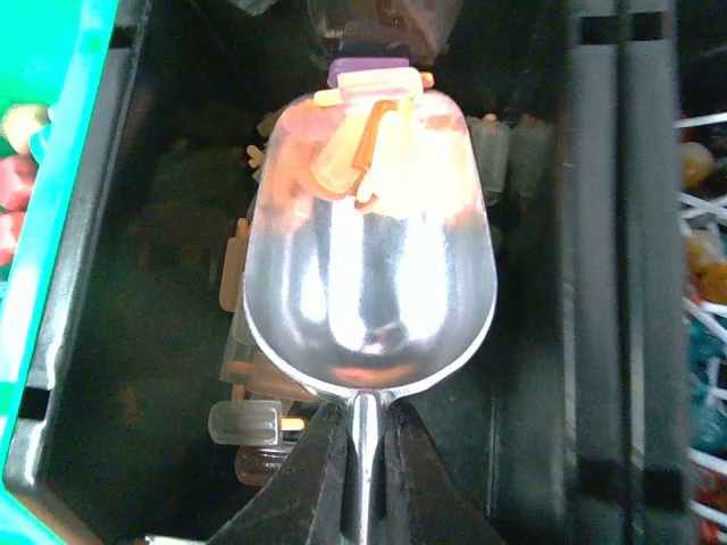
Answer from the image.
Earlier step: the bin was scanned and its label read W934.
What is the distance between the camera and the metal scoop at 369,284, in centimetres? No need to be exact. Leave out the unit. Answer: 11
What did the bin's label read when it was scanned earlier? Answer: W934
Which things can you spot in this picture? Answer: Metal scoop, small plastic-looking pieces, black bin, green container, gripper fingers
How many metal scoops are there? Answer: There is one metal scoop.
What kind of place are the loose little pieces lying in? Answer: They are lying at the bottom of a dark, black bin.
